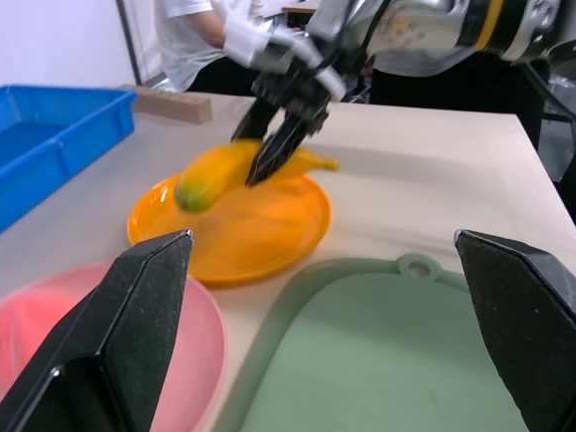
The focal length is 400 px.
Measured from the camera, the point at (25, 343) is 9 inches away.
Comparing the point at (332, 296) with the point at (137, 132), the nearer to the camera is the point at (332, 296).
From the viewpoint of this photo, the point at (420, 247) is 14 inches away.
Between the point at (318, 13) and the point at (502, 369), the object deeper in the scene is the point at (318, 13).
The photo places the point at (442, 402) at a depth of 9 inches.
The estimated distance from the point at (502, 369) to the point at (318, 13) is 12 inches.
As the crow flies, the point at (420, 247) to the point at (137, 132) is 19 inches.
